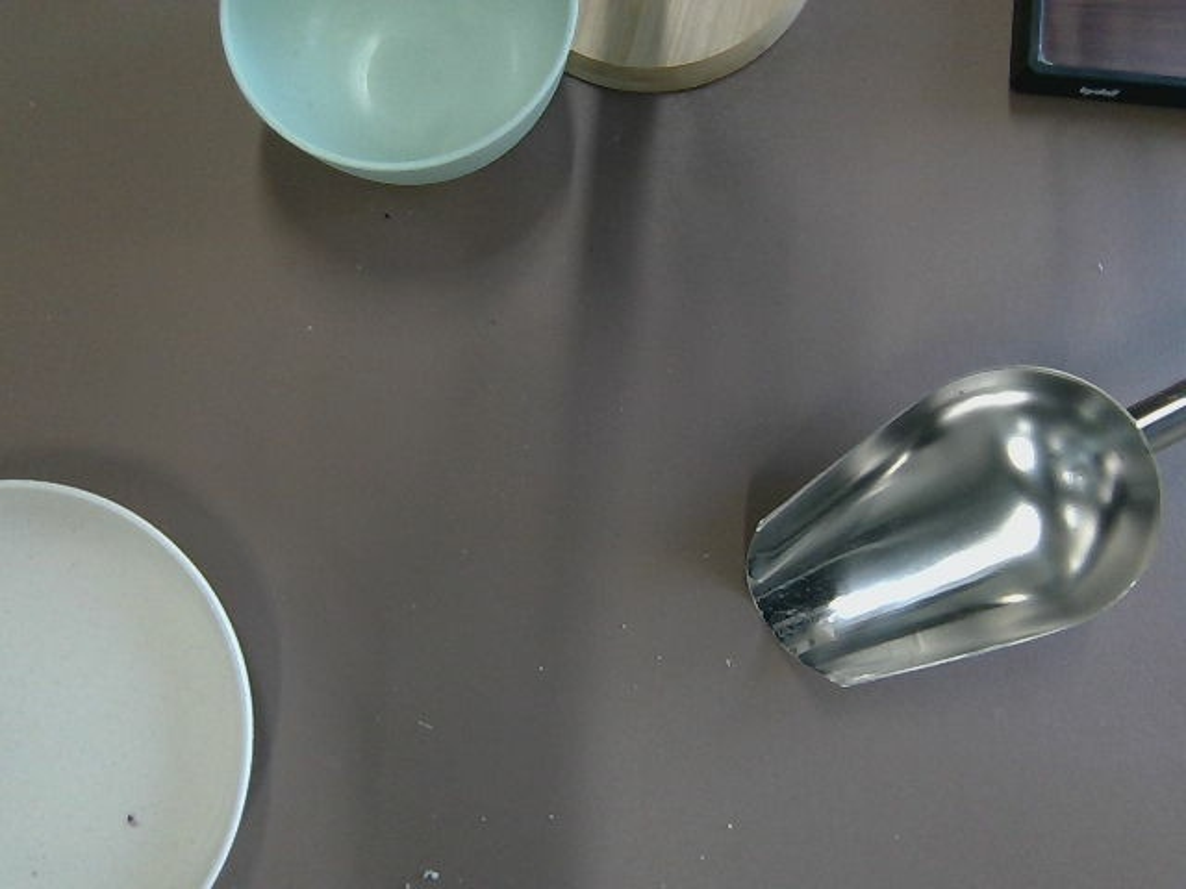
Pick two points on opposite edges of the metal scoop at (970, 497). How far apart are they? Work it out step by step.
Physical span ≈ 9.9 cm
Opposite edges: (941, 390), (1010, 646)
Apparent span = √((1010 - 941)² + (646 - 390)²) = 265 px
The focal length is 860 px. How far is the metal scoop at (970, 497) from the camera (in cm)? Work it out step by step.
Distance from the camera = focal length · physical span / apparent span = 860 · 9.9 / 265 = 32.1 cm
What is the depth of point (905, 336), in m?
0.36
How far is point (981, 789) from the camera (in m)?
0.34
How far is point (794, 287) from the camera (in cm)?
36.1
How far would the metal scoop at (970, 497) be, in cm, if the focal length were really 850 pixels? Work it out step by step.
Distance from the camera = focal length · physical span / apparent span = 850 · 9.9 / 265 = 31.8 cm
